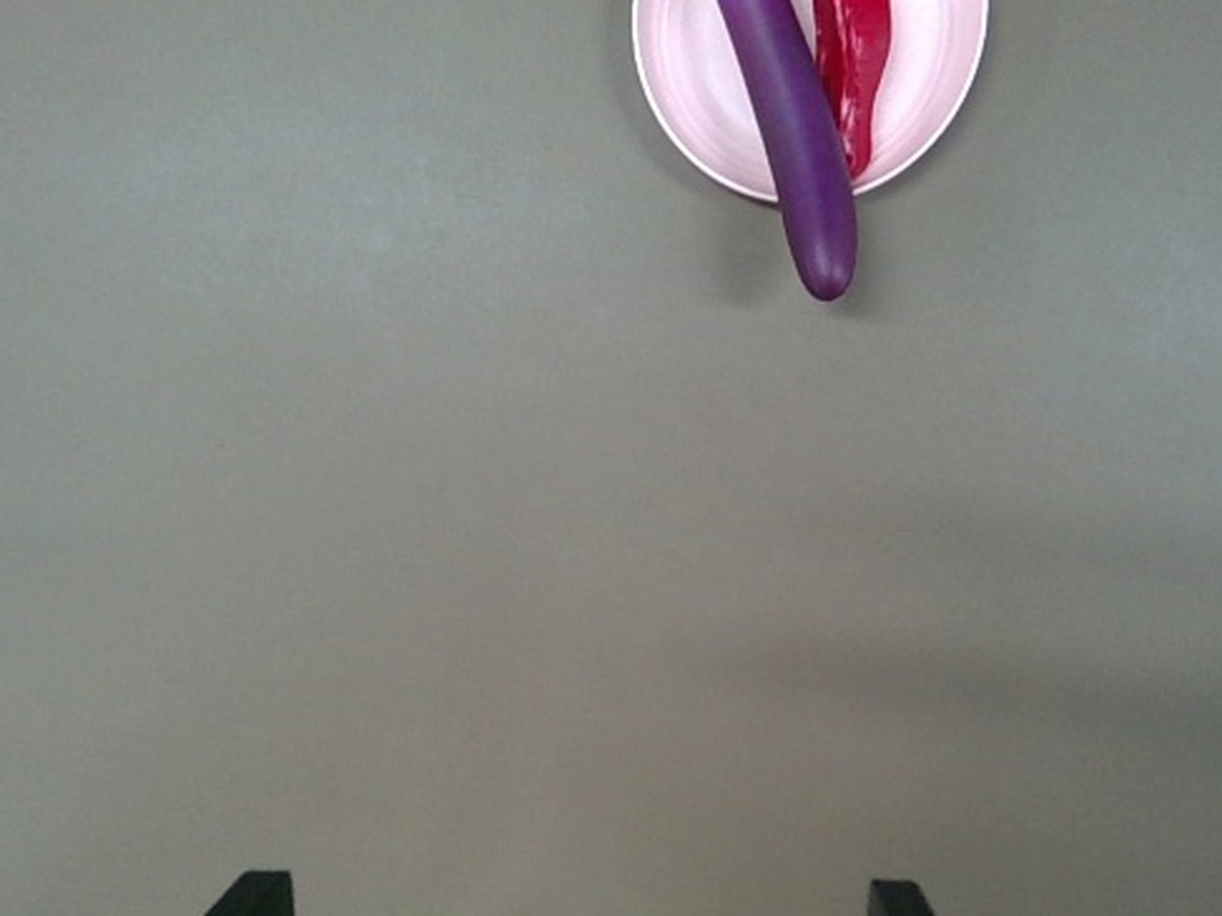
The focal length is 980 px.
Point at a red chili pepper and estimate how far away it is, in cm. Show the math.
Pixel: (839, 48)
Edge pixels: (819, 67), (884, 61)
Span in pixels = sqrt((884 - 819)**2 + (67 - 61)**2) = 65 px
Real span ~ 3.6 cm
Distance from the camera = focal length * real span / span in pixels = 980 * 3.6 / 65 = 54.3 cm
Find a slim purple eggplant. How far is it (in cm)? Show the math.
Pixel: (761, 18)
Edge pixels: (762, 129), (829, 109)
Span in pixels = sqrt((829 - 762)**2 + (129 - 109)**2) = 70 px
Real span ~ 3.7 cm
Distance from the camera = focal length * real span / span in pixels = 980 * 3.7 / 70 = 51.8 cm
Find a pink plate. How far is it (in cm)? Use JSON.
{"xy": [688, 66], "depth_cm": 56.9}
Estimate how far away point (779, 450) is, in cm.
62.4
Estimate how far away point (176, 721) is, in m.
0.69
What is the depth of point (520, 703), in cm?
67.3
